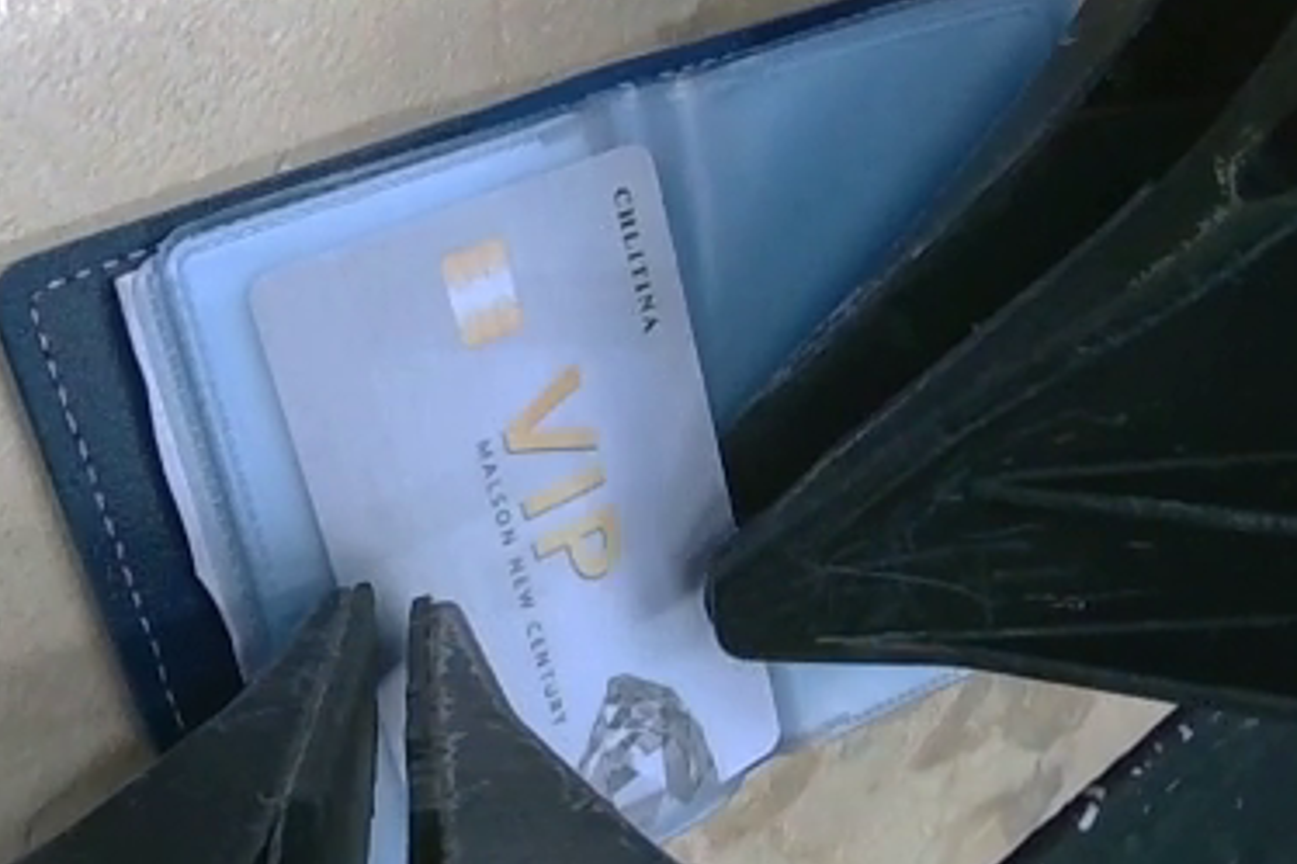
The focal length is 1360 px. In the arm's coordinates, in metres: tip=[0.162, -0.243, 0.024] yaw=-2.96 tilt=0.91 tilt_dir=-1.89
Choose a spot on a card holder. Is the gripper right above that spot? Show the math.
Card holder: pixel (754, 147)
Where the gripper would land: (334, 604)
Offset right in the picture ≈ 0.053 m
Offset up in the picture ≈ 0.055 m
Picture right, in the arm's axes = (cos(yaw), sin(yaw)) = (cos(-2.96), sin(-2.96)) = (-0.984, -0.181)
Picture up, in the arm's axes = (-sin(yaw), cos(yaw)) = (0.181, -0.984)
Move = offset right · picture right + offset up · picture up = 0.053 · (-0.984, -0.181) + 0.055 · (0.181, -0.984) = (-0.042, -0.064) m
New position = tip + move = (0.162, -0.243) + (-0.042, -0.064) = (0.120, -0.307) m
Length of the move = √((-0.042)² + (-0.064)²) = 0.077 m
Lined up (within 0.02 m)? 0.077 ≥ 0.02, so no
